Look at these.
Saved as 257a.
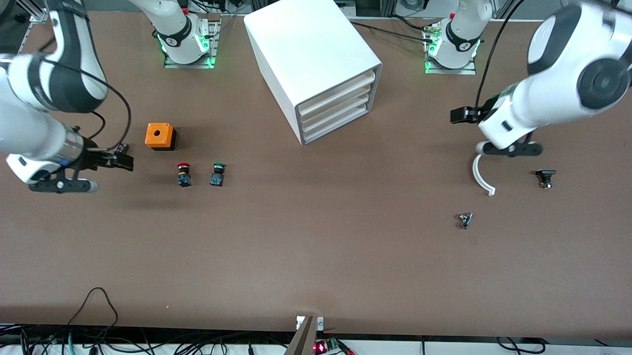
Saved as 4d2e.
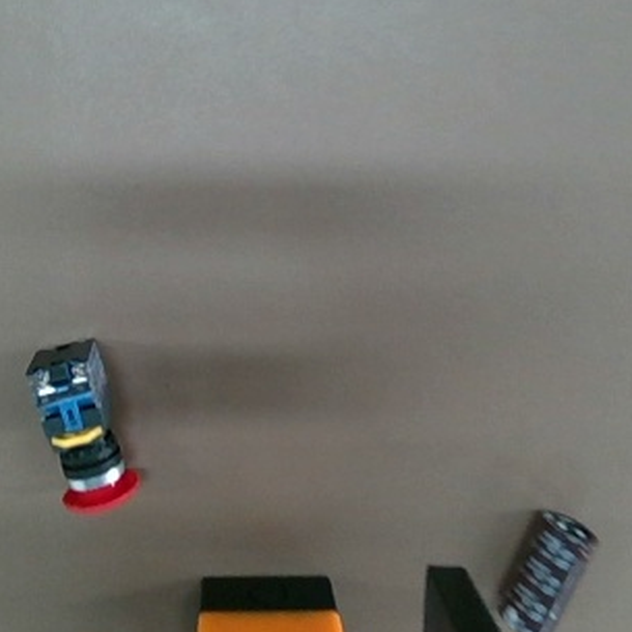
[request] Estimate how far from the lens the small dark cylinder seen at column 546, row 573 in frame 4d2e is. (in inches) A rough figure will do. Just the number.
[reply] 16
